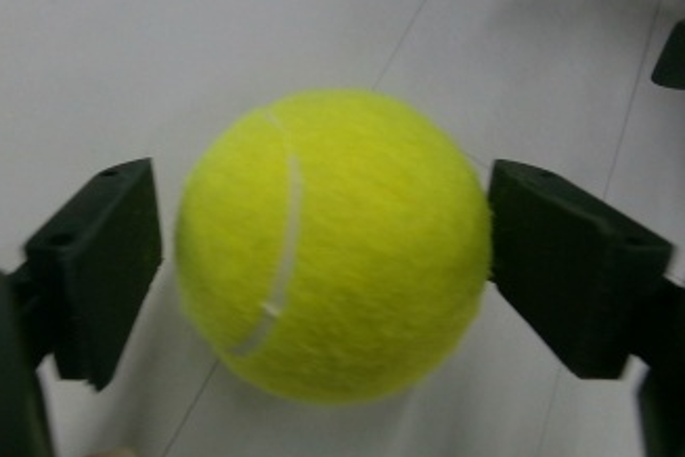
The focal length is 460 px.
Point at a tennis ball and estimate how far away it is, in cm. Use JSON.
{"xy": [332, 250], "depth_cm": 7.7}
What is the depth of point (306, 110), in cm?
8.9
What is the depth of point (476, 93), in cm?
17.3
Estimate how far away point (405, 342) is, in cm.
8.0
